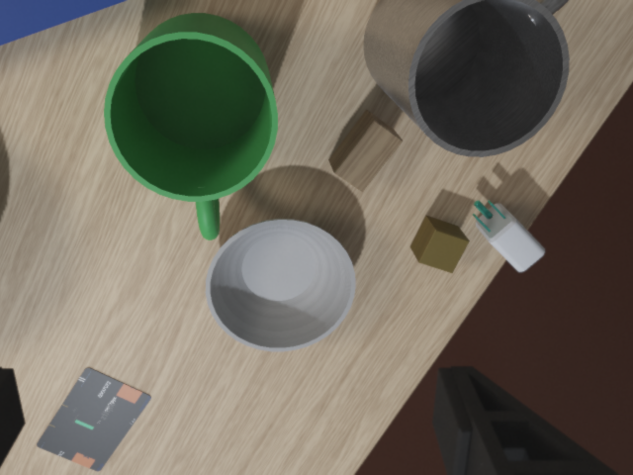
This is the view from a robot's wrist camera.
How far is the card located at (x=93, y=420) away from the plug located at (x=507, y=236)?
From the card located at (x=93, y=420) to the plug located at (x=507, y=236) it is 33.0cm.
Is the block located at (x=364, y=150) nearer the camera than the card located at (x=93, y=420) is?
Yes
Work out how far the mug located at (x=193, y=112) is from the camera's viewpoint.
The mug located at (x=193, y=112) appears at a camera distance of 39.3cm.
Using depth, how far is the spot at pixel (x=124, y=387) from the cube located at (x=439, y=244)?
The vector from the spot at pixel (x=124, y=387) to the cube located at (x=439, y=244) has a length of 25.2cm.
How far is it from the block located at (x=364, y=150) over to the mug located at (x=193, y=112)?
The distance from the block located at (x=364, y=150) to the mug located at (x=193, y=112) is 10.7cm.
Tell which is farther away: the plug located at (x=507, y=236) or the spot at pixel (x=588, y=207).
Between the spot at pixel (x=588, y=207) and the plug located at (x=507, y=236), the one that lies farther from the camera is the spot at pixel (x=588, y=207).
